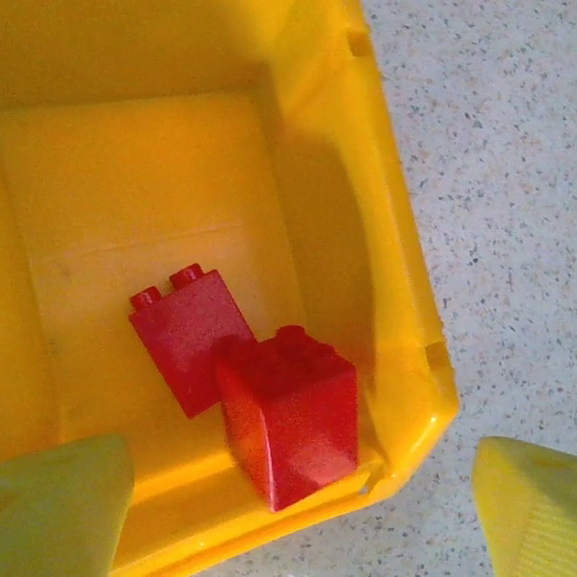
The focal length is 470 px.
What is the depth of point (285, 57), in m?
0.16
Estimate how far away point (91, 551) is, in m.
0.08
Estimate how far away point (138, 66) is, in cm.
15.6
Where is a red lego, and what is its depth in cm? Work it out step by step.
Pixel: (287, 390)
Edge pixels: (272, 339), (317, 489)
Size in pixels = sqrt((317 - 272)^2 + (489 - 339)^2) = 157 px
Physical size ≈ 4.4 cm
Distance = focal length * physical size / size in pixels = 470 * 4.4 / 157 = 13.2 cm
